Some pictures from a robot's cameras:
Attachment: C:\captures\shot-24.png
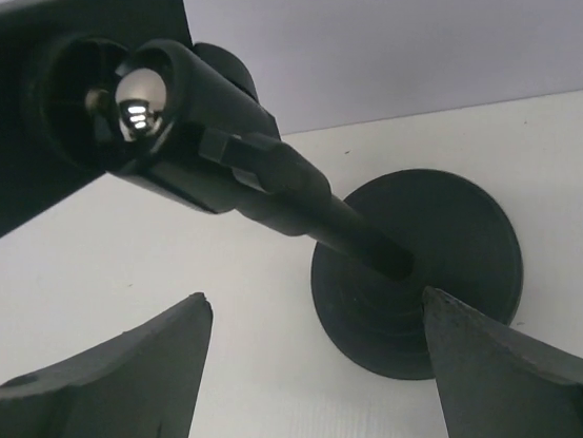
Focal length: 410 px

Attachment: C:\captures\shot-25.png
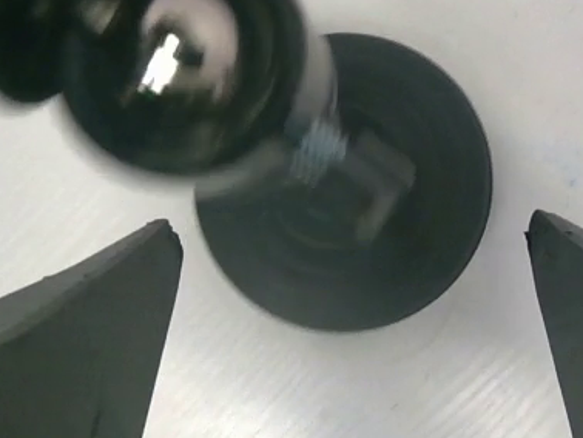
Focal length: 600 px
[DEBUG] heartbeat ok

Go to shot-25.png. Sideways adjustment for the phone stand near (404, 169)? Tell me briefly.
Around 0.7in right.

